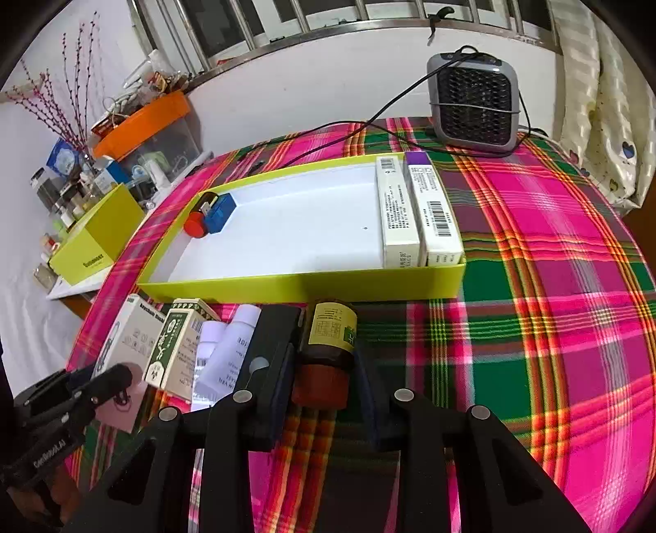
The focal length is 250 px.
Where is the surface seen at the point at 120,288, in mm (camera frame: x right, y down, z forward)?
(-302, 9, 282)

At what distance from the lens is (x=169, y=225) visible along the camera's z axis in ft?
1.122

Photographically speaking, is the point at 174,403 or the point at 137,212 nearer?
the point at 174,403

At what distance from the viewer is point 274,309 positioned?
0.514 ft

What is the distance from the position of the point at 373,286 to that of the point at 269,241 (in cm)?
12.1

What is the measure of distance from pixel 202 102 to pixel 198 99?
0.018 meters

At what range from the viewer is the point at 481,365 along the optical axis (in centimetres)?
12.0

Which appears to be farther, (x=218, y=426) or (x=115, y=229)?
(x=115, y=229)

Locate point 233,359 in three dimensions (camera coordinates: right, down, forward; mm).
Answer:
(-56, 47, 141)

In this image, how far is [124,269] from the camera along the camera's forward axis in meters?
0.310

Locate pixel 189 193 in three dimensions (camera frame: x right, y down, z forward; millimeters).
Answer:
(-259, -166, 407)

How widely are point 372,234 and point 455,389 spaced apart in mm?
133

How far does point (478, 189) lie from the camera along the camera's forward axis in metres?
0.211

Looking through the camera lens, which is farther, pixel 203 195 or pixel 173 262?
pixel 203 195

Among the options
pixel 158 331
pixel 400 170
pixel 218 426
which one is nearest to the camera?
pixel 218 426

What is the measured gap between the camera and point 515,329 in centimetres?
12.5

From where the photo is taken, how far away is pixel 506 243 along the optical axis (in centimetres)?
16.3

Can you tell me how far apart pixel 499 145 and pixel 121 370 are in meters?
0.449

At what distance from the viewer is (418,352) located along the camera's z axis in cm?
13.7

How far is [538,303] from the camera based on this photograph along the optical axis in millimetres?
127

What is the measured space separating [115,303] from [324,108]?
2.011 ft

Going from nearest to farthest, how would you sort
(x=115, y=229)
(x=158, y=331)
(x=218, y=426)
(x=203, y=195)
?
1. (x=218, y=426)
2. (x=158, y=331)
3. (x=203, y=195)
4. (x=115, y=229)

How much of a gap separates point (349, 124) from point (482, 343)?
16.82 inches
